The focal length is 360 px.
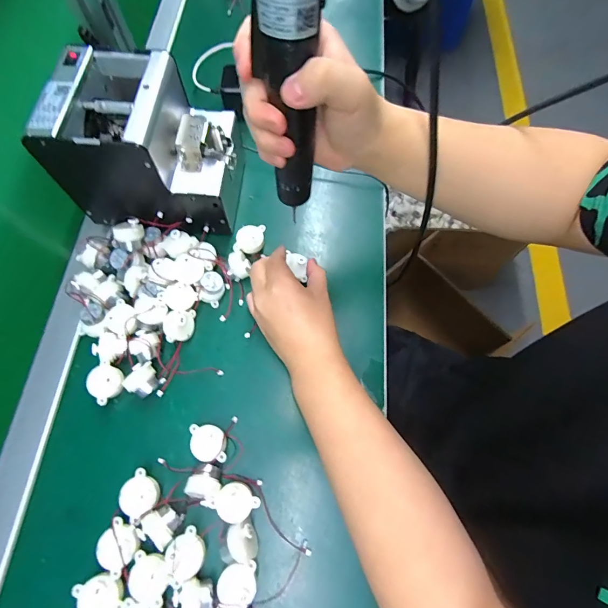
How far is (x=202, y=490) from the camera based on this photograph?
1.093 ft

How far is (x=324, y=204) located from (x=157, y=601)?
17.62 inches

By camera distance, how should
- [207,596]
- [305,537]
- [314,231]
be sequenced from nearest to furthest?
[207,596] < [305,537] < [314,231]

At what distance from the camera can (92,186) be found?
0.39 metres

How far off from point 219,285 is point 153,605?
294mm

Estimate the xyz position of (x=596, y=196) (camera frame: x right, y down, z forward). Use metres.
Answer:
(0.255, -0.093, 0.314)

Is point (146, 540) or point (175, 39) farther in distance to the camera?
point (175, 39)

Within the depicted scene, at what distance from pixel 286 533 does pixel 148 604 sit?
125 mm

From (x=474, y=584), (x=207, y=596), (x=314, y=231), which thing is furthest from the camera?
(x=314, y=231)

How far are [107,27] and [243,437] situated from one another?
49.7 centimetres

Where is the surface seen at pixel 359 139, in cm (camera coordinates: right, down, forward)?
(4.2, -12.4, 27.2)

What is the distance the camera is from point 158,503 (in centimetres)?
33.1

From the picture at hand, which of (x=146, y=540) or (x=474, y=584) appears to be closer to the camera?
(x=474, y=584)

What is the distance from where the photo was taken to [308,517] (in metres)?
0.35

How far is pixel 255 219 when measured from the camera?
0.49m

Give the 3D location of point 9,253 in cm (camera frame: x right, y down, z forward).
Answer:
(-66.1, -11.3, 81.1)

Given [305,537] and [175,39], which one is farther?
[175,39]

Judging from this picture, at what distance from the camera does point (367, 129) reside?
0.865ft

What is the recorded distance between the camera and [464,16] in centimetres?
163.0

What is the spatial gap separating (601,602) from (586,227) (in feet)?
0.94

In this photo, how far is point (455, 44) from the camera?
1.79 m

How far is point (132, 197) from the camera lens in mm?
407

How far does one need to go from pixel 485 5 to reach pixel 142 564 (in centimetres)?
231.6
